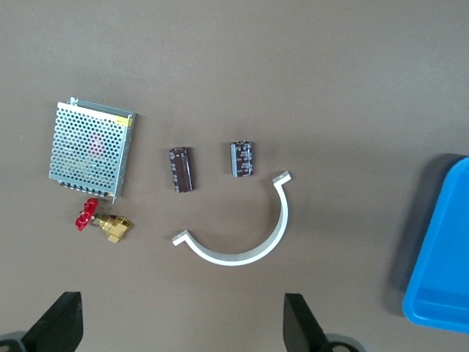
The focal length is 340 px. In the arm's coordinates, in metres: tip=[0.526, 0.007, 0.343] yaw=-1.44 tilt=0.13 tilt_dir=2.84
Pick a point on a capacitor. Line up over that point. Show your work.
Capacitor: at (180, 165)
Going straight down, the gripper lands at: (209, 175)
Error right in the picture: about -0.041 m
Error up in the picture: about 0.019 m
Picture right, in the arm's axes = (cos(yaw), sin(yaw)) = (cos(-1.44), sin(-1.44)) = (0.130, -0.991)
Picture up, in the arm's axes = (-sin(yaw), cos(yaw)) = (0.991, 0.130)
Move = error right * picture right + error up * picture up = -0.041 * (0.130, -0.991) + 0.019 * (0.991, 0.130) = (0.013, 0.043) m
Goal = tip + move = (0.526, 0.007) + (0.013, 0.043) = (0.539, 0.050) m
Length of the move = sqrt(0.013^2 + 0.043^2) = 0.045 m
Lined up already (within 0.02 m)? 0.045 >= 0.02, so no
